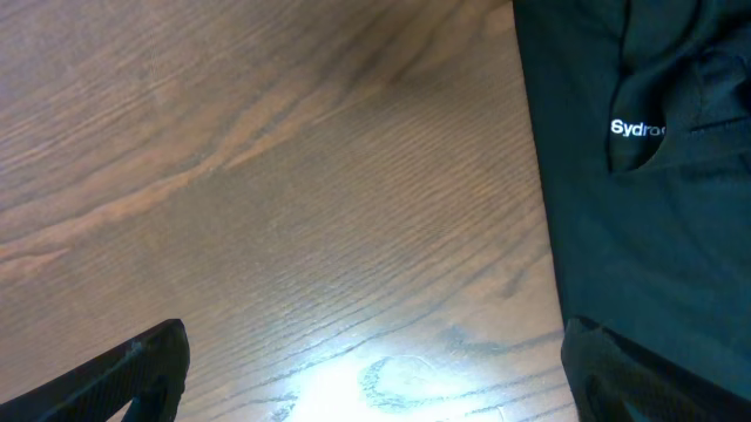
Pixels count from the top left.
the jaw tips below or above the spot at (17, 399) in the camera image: above
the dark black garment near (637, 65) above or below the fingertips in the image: above
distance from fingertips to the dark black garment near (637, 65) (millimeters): 279
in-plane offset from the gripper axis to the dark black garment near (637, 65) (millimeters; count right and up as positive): (181, 54)
